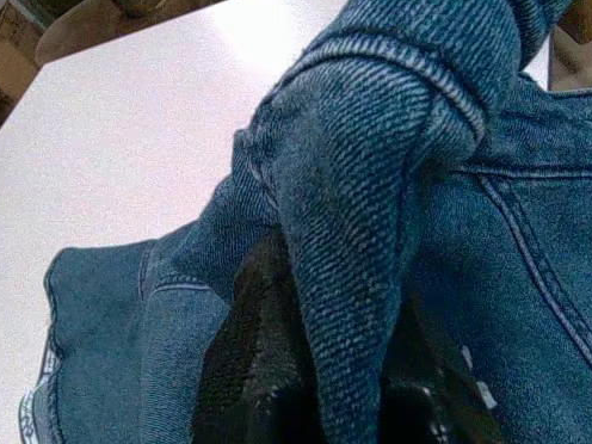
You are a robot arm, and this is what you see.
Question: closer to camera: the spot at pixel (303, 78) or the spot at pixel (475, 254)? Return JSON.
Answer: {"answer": "spot at pixel (303, 78)"}

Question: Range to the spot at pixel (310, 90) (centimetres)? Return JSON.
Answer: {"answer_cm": 6.7}

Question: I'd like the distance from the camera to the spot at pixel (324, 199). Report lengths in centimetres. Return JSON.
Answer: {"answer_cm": 6.3}

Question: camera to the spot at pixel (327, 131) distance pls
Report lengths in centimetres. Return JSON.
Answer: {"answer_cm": 6.3}

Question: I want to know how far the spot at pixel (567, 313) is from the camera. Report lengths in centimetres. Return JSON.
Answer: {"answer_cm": 11.2}

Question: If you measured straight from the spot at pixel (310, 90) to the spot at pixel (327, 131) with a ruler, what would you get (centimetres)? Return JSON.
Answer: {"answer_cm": 0.8}

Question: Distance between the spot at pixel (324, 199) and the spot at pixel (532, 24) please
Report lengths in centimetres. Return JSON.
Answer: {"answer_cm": 4.4}

